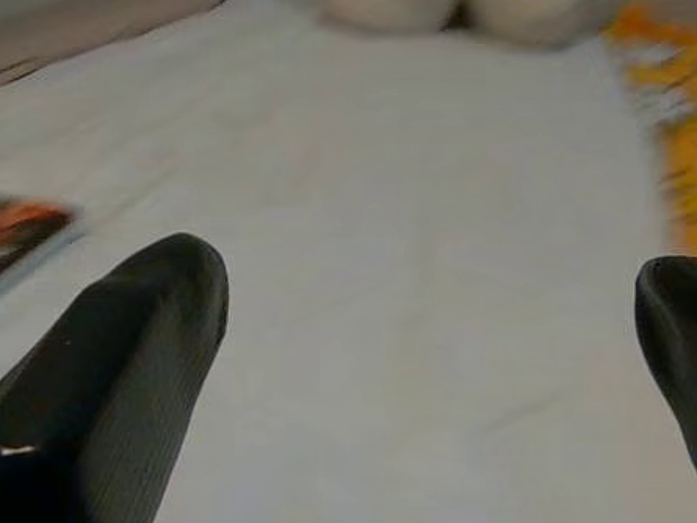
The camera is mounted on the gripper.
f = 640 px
Q1. So how far away from us is the surface at column 505, row 292 in this picture in millimeters? Tell me briefly.
A1. 466 mm or so.

Q2. Could you estimate how far the surface at column 334, row 436 is from the camera in millimeters? Tell me briefly.
A2. 354 mm or so.

Q3. Tell me the distance from the viewpoint to the surface at column 132, row 279. Measure in millimeters. Tell me briefly.
A3. About 82 mm from the camera.

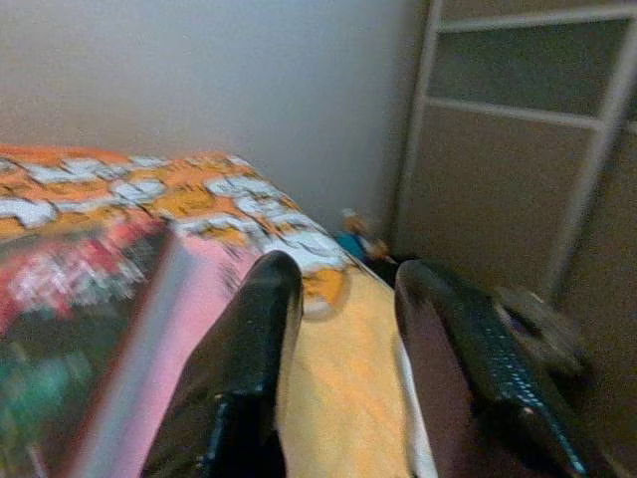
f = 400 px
Q4. So how far away from us is the cushion located at column 109, row 329 in this picture in millimeters? Tell me briefly.
A4. 214 mm or so.

Q5. Could you estimate how far the surface at column 277, row 212 is from the camera in millimeters? Tell me briefly.
A5. 764 mm or so.

Q6. Tell me the distance from the viewpoint to the surface at column 607, row 70. Measure in millimeters. Tell me briefly.
A6. About 832 mm from the camera.

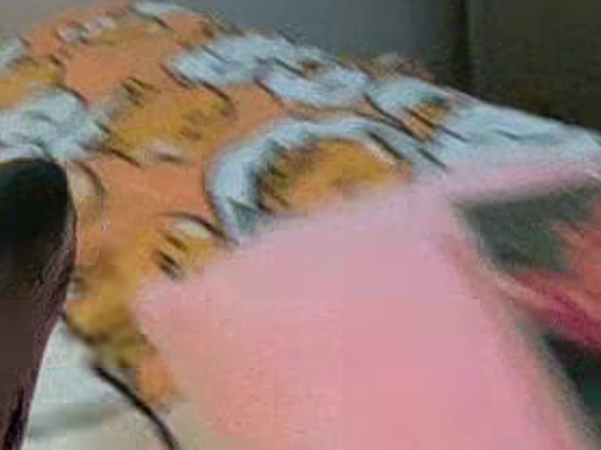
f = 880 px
Q7. So how far away from us is the pink cushion located at column 427, row 427 in this picture in millimeters? Tell me briefly.
A7. 253 mm or so.

Q8. Could you estimate how far the surface at column 500, row 416 is from the camera in millimeters? Tell me briefly.
A8. 247 mm or so.

Q9. Tell me the distance from the viewpoint to the surface at column 367, row 237. Measure in millimeters. Tell me briefly.
A9. About 320 mm from the camera.

